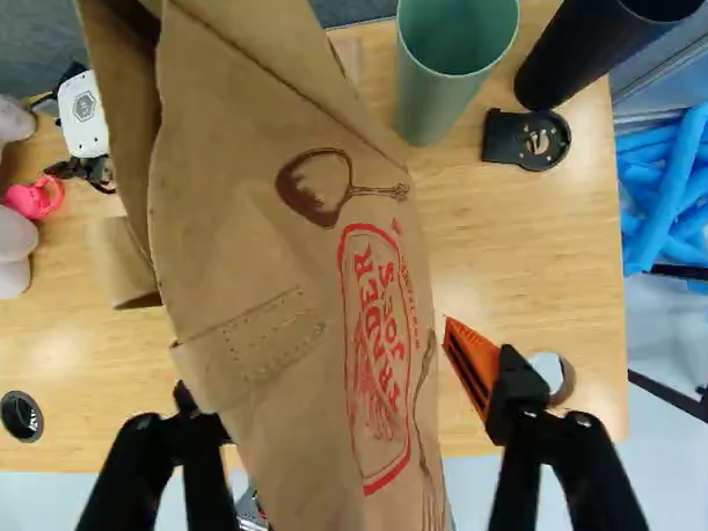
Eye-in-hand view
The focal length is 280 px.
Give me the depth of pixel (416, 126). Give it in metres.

Approx. 0.307 m

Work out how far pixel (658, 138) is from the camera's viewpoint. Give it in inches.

Approx. 33.8 in

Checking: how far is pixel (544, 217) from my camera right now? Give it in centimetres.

Approx. 35.6 cm

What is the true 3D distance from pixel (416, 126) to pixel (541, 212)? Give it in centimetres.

Approx. 20.2 cm

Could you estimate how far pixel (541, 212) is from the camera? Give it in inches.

Approx. 14.0 in

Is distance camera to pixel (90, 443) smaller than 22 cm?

Nope

